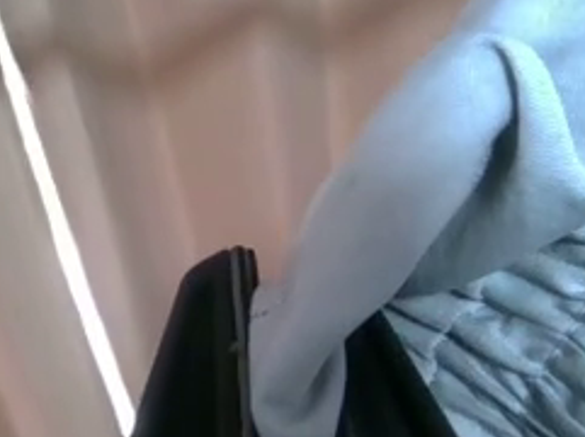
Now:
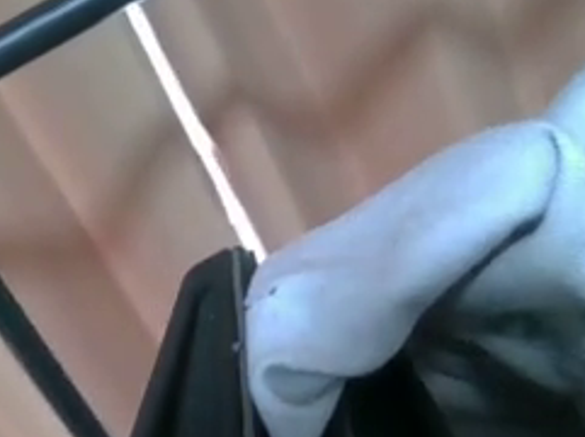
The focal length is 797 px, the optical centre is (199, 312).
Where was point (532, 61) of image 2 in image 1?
[342, 67]
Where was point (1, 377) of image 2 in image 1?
out of view
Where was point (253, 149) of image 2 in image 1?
[66, 95]
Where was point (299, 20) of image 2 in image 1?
out of view
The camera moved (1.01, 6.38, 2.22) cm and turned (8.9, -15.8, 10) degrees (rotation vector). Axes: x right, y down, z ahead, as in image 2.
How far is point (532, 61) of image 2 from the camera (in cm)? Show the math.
Match in image 1: (342, 67)
Lens distortion: small
Corrected for the turn = (342, 67) rotated by (-8.9, 15.8, -10) degrees = (538, 141)
Disparity in y = 141 − 61 = 80 px
Pixels from centre = 141 − 312 = -171 px
Depth = (focal length × move down − pixels from centre × move ahead) ÷ disparity = (797 × 6.38 − (-171) × 2.22) ÷ 80 = (5084.86 − (-379.62)) ÷ 80 = 5464.48 ÷ 80 = 68.3 cm
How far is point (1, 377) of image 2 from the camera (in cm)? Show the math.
Match in image 1: out of view, so can't triangulate
Depth by eye ≈ 75.3 cm
